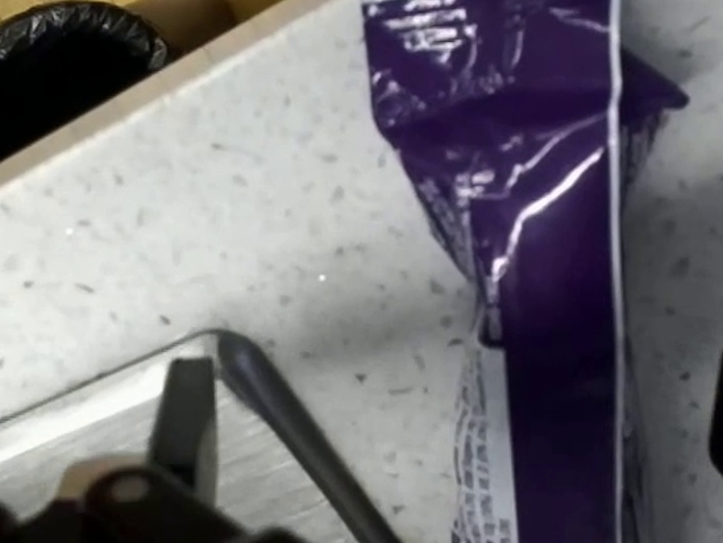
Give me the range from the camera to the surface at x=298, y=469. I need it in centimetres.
19.6 centimetres
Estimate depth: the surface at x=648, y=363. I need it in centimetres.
19.1 centimetres
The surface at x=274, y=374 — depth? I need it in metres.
0.189 metres
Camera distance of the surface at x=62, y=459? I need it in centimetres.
19.1 centimetres
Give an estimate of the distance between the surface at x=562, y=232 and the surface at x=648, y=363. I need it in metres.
0.058 metres
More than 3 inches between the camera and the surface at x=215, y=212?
yes
